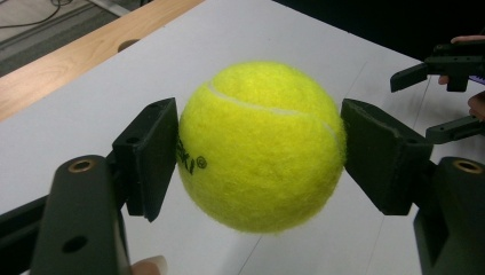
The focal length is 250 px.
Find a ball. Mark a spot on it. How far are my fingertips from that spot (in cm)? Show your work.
Where the fingertips would meet: at (253, 126), depth ≈ 10.8 cm
Ball: at (260, 147), depth ≈ 6.6 cm
Forward = object depth − fingertip depth = 6.6 − 10.8 = -4.2 cm
Right of the fingertips ≈ 0.0 cm
Down from the fingertips ≈ 0.7 cm
Total distance = √(forward² + right² + down²) = √((-4.2)² + 0.0² + 0.7²) = 4.3 cm
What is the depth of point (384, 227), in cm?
24.3
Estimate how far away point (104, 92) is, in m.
0.31
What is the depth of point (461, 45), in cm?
28.8
